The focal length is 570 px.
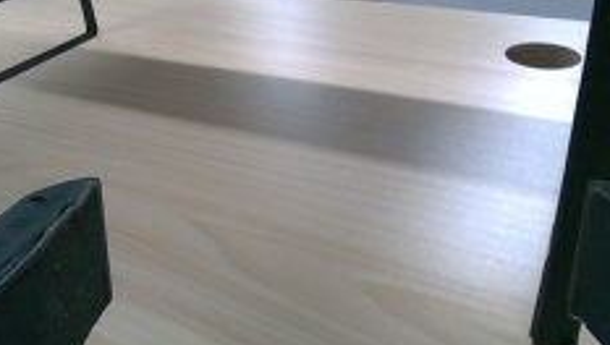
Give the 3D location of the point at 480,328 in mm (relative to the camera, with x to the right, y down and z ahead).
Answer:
(73, 65, 240)

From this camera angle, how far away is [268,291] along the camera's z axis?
262 mm

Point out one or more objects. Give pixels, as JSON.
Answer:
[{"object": "rack", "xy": [603, 103]}]

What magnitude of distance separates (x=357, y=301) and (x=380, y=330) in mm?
19

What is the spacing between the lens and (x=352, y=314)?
0.248m

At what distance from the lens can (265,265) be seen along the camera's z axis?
0.277 m

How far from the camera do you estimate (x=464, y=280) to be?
0.263 meters

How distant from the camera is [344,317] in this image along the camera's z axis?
9.75 inches

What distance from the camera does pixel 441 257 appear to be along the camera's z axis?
0.909 ft

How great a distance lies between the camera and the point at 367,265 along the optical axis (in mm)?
275

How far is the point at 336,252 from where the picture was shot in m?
0.284

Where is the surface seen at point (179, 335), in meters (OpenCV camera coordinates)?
(-0.053, 0.069, 0.239)
